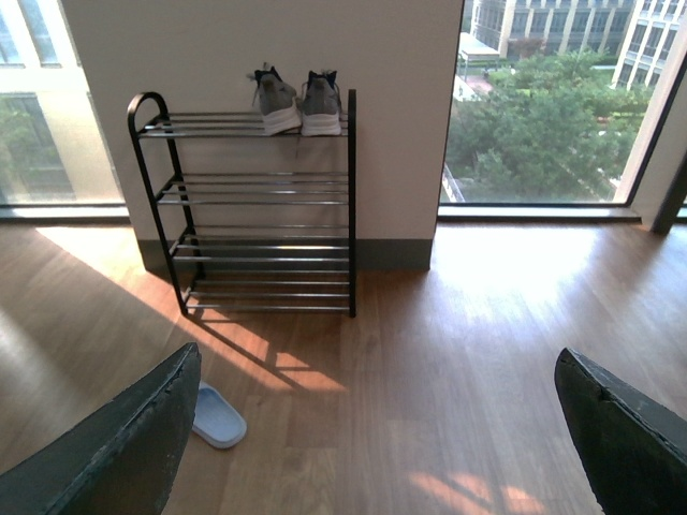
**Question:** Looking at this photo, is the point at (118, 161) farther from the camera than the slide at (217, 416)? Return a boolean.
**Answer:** True

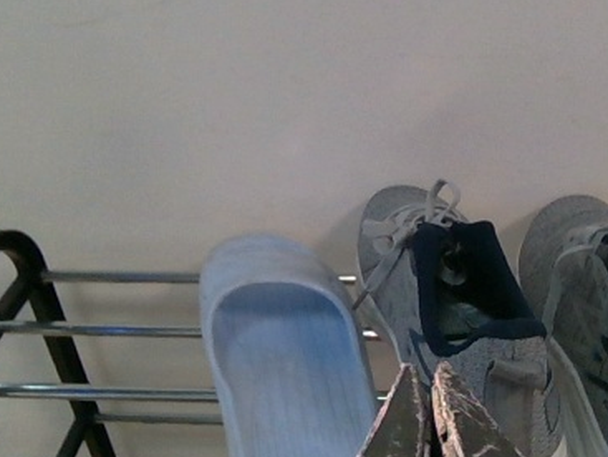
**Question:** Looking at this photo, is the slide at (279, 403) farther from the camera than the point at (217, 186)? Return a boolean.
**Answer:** False

